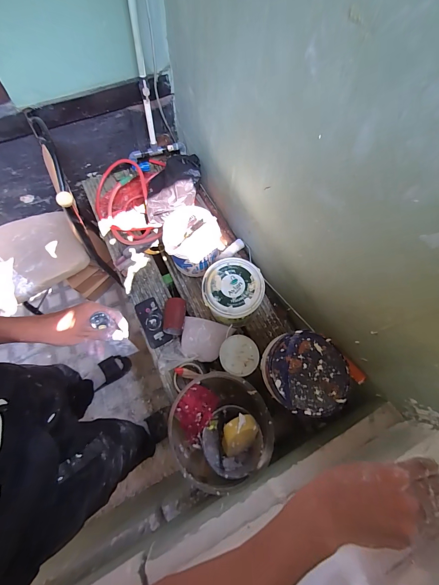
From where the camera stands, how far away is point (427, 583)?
338 mm

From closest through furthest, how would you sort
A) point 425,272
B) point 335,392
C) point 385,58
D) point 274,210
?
point 385,58, point 425,272, point 335,392, point 274,210

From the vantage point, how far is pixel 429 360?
1.713 feet

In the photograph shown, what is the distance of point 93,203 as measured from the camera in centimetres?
111.1

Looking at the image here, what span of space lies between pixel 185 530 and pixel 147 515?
305 mm

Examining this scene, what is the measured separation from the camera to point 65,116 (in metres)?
0.852

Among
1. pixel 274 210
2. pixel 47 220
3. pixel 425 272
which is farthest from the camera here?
pixel 47 220

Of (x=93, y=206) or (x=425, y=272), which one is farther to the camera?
(x=93, y=206)

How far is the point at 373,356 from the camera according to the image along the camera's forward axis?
0.677 meters

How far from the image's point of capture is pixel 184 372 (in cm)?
89.5

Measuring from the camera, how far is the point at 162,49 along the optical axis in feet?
2.728

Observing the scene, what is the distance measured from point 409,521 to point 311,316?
56.5 cm

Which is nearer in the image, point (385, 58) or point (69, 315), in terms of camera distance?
point (385, 58)

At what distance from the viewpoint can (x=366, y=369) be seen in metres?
0.716

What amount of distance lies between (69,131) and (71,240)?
0.428m

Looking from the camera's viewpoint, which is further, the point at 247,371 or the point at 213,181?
the point at 213,181

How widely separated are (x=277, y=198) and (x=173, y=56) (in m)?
0.692

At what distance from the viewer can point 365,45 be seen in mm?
316

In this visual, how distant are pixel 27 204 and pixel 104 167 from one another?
0.374 meters

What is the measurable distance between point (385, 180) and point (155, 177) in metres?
0.938

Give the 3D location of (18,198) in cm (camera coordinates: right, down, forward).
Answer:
(-85.7, -41.0, 107.9)

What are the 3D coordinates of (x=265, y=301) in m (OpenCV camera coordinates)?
(0.156, 0.014, 1.013)

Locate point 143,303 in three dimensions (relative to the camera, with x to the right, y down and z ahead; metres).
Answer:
(-0.278, 0.024, 1.002)
